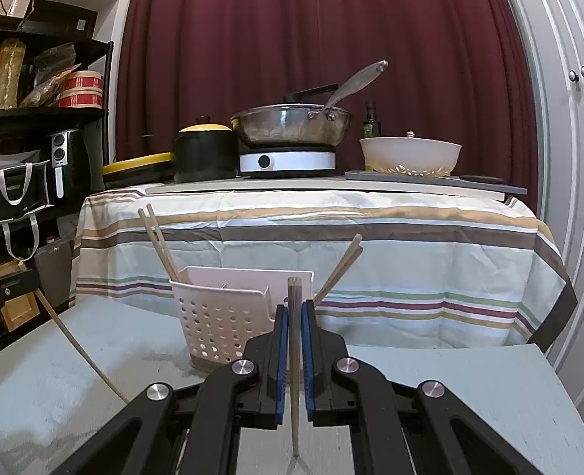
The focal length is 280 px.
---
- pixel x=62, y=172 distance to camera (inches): 29
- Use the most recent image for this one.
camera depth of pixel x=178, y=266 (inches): 23
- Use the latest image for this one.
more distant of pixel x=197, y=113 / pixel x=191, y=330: pixel x=197, y=113
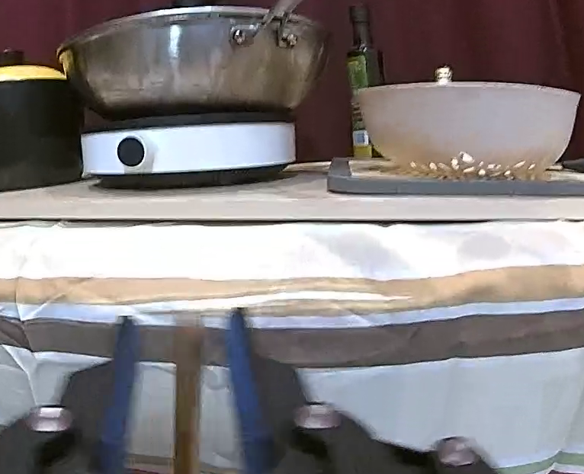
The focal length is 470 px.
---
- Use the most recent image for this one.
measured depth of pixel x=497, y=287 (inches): 11
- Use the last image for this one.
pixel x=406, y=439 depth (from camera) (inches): 12
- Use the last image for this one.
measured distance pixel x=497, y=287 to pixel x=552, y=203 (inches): 5
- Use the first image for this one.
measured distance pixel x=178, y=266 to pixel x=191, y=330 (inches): 11
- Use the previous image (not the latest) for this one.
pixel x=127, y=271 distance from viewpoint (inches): 25
